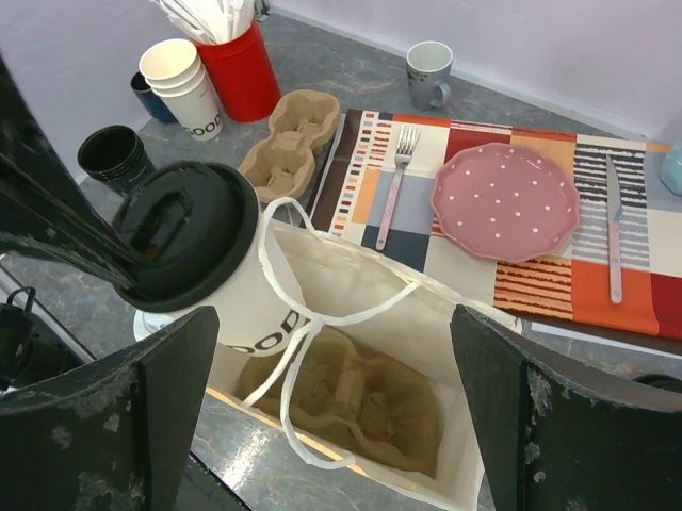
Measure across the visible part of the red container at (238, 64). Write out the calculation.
True span: about 9.7 cm
Opposite edges: (215, 86), (270, 65)
Span in pixels = sqrt((270 - 215)^2 + (86 - 65)^2) = 59 px
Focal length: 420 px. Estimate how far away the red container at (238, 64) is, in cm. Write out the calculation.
Depth = focal length * true span / span in pixels = 420 * 9.7 / 59 = 69.1 cm
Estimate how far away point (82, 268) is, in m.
0.18
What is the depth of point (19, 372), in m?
0.47
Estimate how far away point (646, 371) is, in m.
0.47
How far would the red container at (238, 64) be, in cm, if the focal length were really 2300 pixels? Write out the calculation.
Depth = focal length * true span / span in pixels = 2300 * 9.7 / 59 = 378.1 cm
